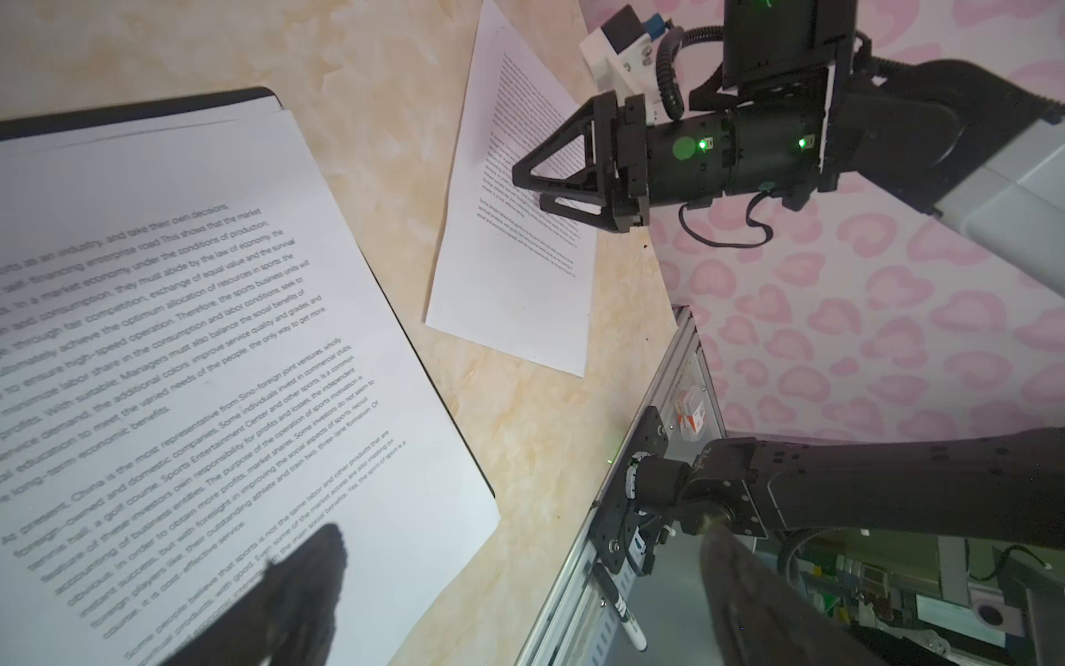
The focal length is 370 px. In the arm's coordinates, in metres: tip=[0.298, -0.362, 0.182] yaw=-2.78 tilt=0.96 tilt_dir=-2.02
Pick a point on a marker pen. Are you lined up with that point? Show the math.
Marker pen: pixel (623, 605)
Where the gripper would land if it went straight down: (299, 461)
Gap right in the picture ~ 0.325 m
Gap up in the picture ~ -0.183 m
Picture right, in the arm's axes = (cos(yaw), sin(yaw)) = (cos(-2.78), sin(-2.78)) = (-0.935, -0.354)
Picture up, in the arm's axes = (-sin(yaw), cos(yaw)) = (0.354, -0.935)
Move = gap right * picture right + gap up * picture up = 0.325 * (-0.935, -0.354) + (-0.183) * (0.354, -0.935) = (-0.369, 0.056) m
New position = tip + move = (0.298, -0.362) + (-0.369, 0.056) = (-0.071, -0.306) m
Distance to move = sqrt((-0.369)**2 + 0.056**2) = 0.373 m
Lined up (within 0.02 m)? 0.373 >= 0.02, so no
